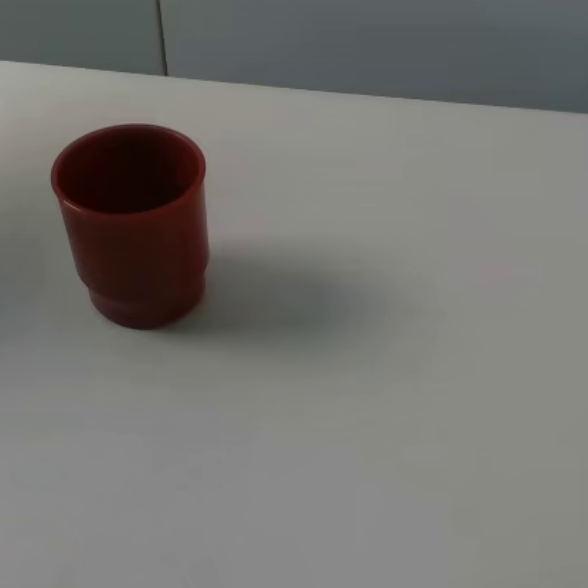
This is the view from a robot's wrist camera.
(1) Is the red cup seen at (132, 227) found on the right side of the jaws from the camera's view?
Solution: nope
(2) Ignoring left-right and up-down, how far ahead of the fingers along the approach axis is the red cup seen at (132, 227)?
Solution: about 0.287 m
